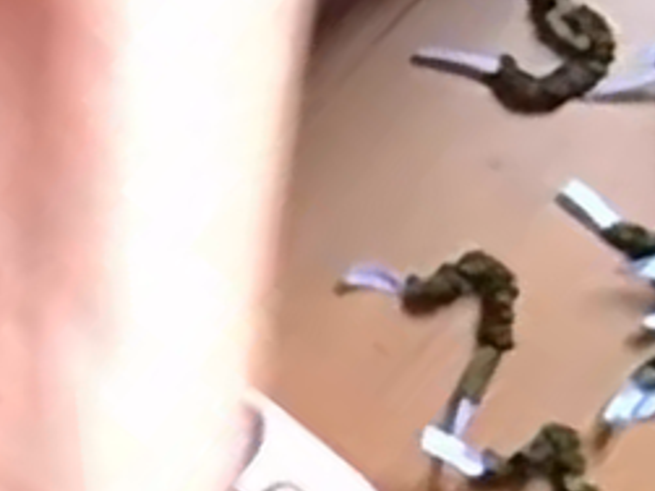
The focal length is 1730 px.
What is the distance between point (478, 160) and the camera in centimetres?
95.7

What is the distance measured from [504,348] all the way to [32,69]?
0.686 metres

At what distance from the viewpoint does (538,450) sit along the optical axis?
2.982ft

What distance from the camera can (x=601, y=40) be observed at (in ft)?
3.159

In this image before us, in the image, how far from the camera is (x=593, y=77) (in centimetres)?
96.3

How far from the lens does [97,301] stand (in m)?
0.252

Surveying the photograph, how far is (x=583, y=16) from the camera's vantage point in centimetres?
96.6

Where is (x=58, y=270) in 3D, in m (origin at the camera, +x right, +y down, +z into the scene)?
(-0.040, 0.004, 0.255)

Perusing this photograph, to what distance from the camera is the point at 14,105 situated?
26.3cm

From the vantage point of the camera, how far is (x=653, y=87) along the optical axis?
97.2cm

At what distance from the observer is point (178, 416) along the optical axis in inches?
9.73

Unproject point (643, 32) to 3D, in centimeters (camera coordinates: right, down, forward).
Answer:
(17.3, -11.8, 97.2)

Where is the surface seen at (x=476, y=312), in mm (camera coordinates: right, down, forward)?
(77, 35, 930)
